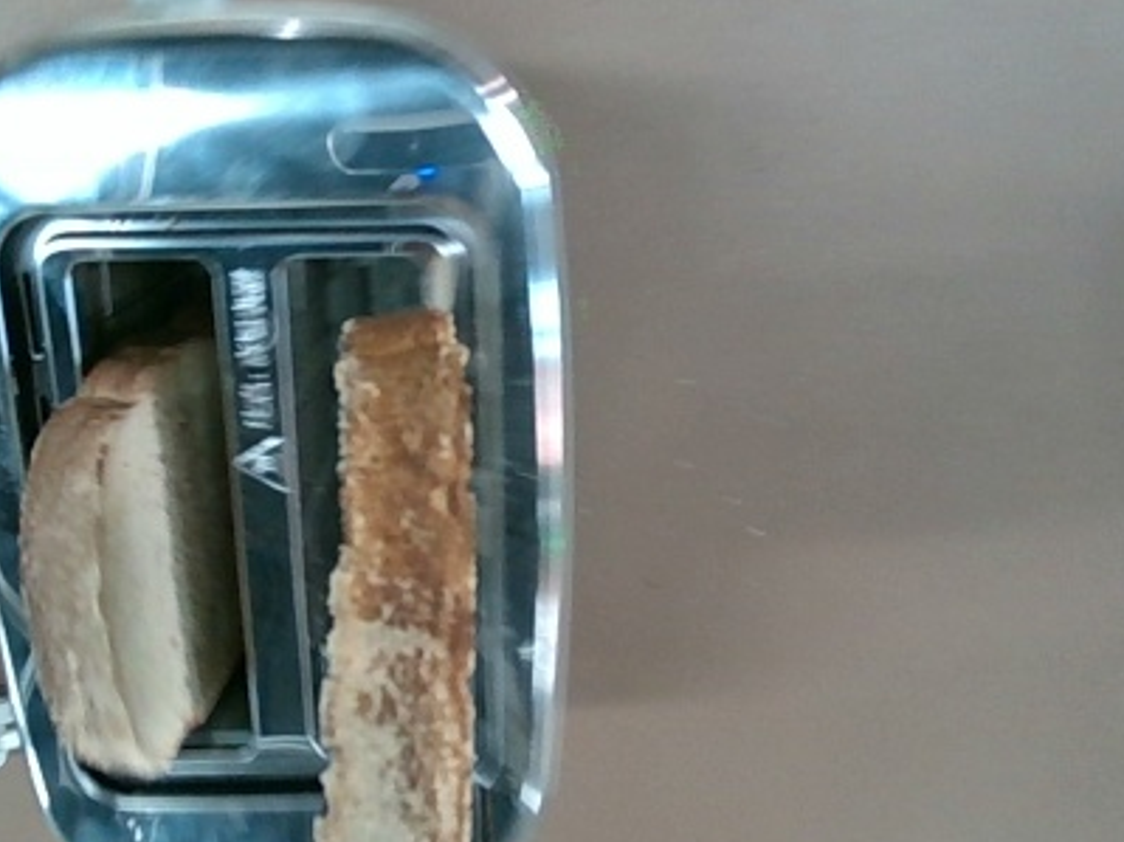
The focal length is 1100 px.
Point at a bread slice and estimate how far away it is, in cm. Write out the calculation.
Location: (128, 575)
Opposite edges: (111, 358), (147, 776)
Apparent span = √((147 - 111)² + (776 - 358)²) = 420 px
Physical span ≈ 10.3 cm
Distance from the camera = focal length × physical span / apparent span = 1100 × 10.3 / 420 = 27.0 cm
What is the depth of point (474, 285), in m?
0.261
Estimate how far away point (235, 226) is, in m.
0.255
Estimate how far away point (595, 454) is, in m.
0.468
